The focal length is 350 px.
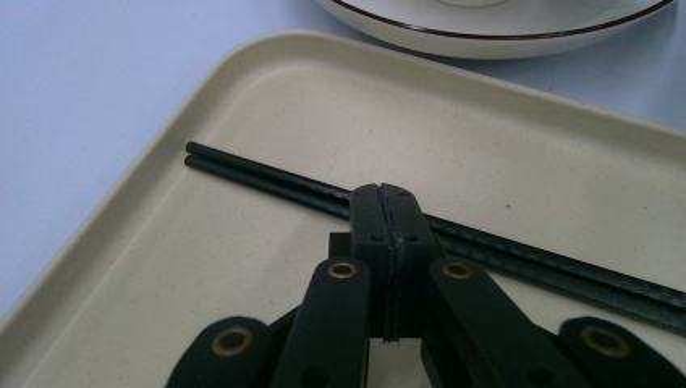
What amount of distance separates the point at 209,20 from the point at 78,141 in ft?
0.259

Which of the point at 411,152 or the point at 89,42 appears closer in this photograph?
the point at 411,152

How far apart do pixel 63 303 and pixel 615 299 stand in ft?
0.533

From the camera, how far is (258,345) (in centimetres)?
5.3

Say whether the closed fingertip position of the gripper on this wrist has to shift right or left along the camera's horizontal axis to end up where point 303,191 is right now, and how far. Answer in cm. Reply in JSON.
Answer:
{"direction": "left", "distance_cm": 2.3}

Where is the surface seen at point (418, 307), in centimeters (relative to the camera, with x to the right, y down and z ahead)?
(1.6, 2.4, 7.4)

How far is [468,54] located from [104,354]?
14.9cm

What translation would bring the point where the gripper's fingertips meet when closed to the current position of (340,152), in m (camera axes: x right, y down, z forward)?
(-0.011, -0.022, 0.013)

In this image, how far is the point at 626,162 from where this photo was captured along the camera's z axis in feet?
0.387

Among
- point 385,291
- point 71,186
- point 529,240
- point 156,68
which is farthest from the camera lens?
point 156,68

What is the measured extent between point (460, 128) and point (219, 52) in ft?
0.357

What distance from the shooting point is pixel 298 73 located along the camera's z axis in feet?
0.473

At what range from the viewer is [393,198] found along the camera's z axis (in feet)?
0.292

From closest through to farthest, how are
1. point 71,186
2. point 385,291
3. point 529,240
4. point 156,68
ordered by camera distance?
point 385,291 < point 529,240 < point 71,186 < point 156,68

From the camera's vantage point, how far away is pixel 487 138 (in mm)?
125

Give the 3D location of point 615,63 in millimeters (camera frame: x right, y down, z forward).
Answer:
(109, -52, 140)

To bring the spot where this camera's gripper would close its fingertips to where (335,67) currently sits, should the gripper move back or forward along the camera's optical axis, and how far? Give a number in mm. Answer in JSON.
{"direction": "forward", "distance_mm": 28}

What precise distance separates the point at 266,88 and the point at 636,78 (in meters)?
0.146

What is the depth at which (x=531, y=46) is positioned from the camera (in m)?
0.112

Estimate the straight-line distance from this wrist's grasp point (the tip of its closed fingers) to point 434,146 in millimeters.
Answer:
36

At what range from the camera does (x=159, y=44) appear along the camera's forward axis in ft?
0.525

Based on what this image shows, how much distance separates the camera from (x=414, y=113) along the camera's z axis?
13.2 centimetres

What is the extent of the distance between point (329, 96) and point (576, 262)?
0.331ft

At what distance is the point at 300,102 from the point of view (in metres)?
0.138

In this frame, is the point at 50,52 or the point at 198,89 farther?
the point at 50,52

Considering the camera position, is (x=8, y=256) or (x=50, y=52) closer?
(x=8, y=256)

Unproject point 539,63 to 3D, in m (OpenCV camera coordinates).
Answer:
(0.080, -0.053, 0.143)
